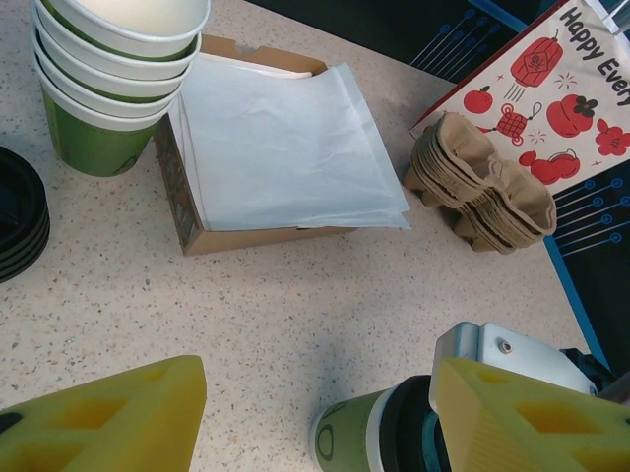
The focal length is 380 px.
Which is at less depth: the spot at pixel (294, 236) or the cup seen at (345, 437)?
cup seen at (345, 437)
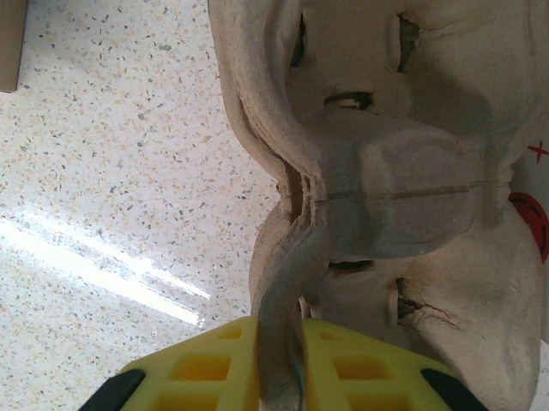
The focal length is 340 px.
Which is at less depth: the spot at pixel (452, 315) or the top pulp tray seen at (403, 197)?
top pulp tray seen at (403, 197)
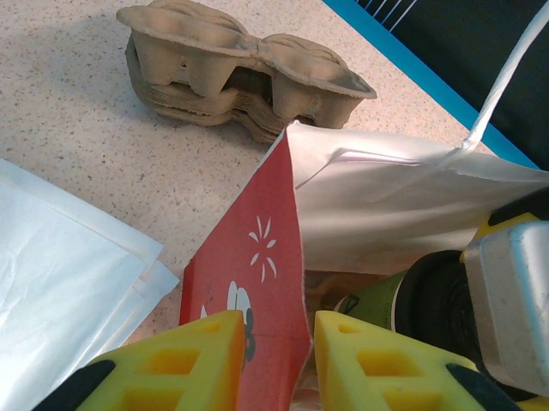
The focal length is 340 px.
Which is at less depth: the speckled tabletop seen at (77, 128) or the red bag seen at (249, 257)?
red bag
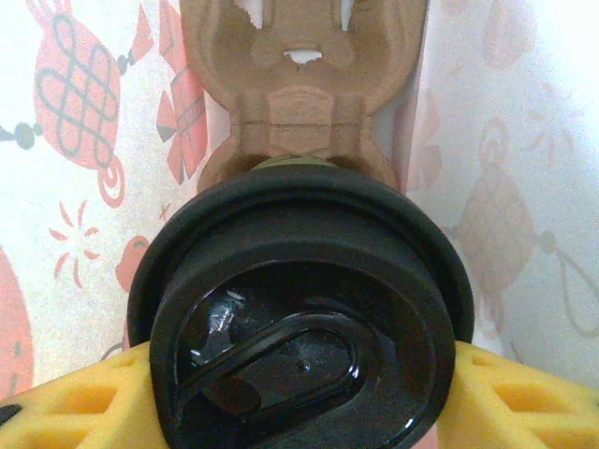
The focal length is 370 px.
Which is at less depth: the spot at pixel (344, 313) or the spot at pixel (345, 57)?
spot at pixel (344, 313)
